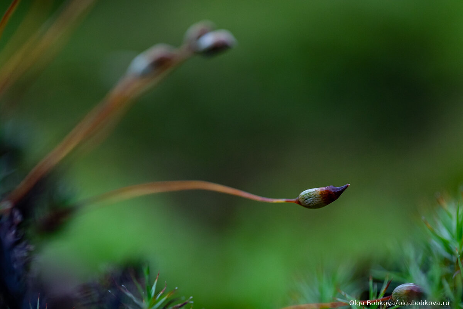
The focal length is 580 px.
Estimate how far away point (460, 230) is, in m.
0.042
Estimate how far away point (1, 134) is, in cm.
5.6
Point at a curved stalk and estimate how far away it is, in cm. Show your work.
Pixel: (177, 187)
Edges: (79, 202), (296, 199)
Span in the image = √((296 - 79)² + (202 - 199)²) = 217 px
Real span ≈ 2.0 cm
Distance from the camera = focal length · real span / span in the image = 580 · 2.0 / 217 = 5.3 cm
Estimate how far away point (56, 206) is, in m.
0.054
